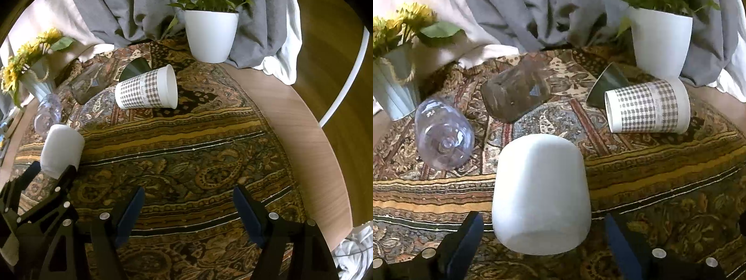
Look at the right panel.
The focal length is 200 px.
Would the plain white cup at column 541, row 193 make it through a 3.7 in-wide passage?
(a) No
(b) Yes
b
Which is the far one, the patterned cloth at column 659, row 168 or the plain white cup at column 541, row 193?
(a) the plain white cup
(b) the patterned cloth
b
distance from camera to the dark cup at column 607, row 82?
(a) 9.1 in
(b) 15.1 in
a
depth from camera for the sunflower pot at column 390, row 81
(a) 33.7 in
(b) 20.2 in
(c) 12.2 in
(d) 56.1 in
c
